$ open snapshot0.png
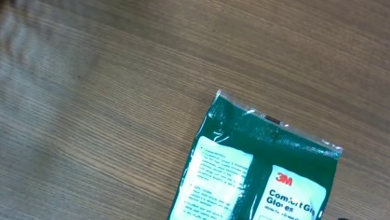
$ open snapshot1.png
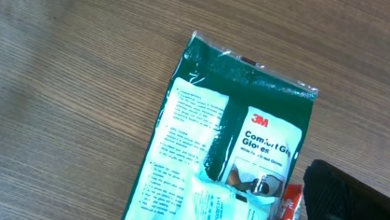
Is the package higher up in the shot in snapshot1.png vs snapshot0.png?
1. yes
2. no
1. yes
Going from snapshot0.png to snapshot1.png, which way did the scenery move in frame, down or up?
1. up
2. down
1. up
